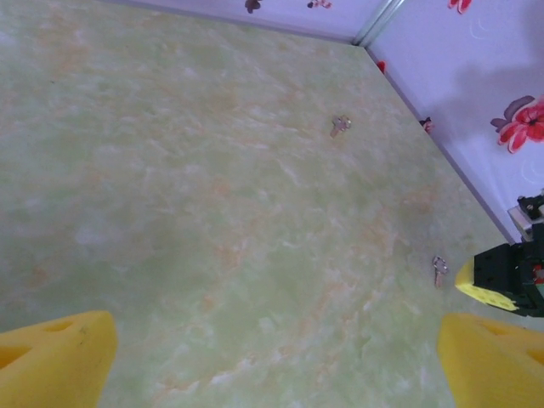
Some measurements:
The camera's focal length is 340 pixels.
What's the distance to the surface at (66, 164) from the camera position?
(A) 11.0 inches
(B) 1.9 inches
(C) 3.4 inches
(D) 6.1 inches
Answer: A
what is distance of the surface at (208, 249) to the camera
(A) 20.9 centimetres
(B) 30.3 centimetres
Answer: B
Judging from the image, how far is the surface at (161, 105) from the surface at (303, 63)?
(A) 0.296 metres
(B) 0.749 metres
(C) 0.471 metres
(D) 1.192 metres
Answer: A
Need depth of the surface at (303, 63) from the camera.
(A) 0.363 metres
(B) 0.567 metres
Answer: B
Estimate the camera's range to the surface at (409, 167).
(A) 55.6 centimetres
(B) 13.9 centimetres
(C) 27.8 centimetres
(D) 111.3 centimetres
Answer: A
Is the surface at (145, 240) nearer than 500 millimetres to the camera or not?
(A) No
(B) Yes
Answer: B
